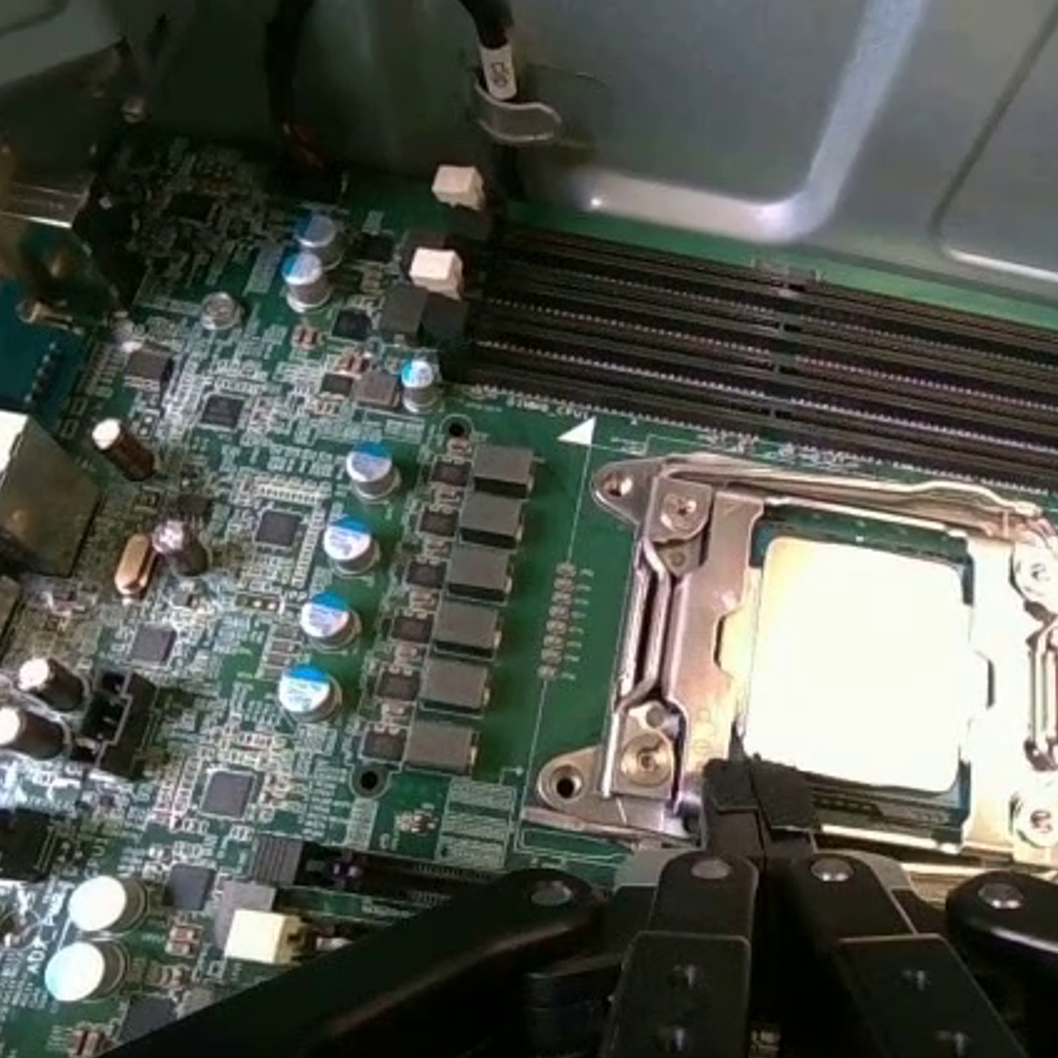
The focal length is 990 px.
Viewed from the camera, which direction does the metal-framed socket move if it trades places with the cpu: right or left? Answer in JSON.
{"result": "right"}
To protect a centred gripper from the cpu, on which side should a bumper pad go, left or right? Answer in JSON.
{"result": "right"}
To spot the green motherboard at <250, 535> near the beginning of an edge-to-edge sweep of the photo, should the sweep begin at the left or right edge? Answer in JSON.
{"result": "left"}
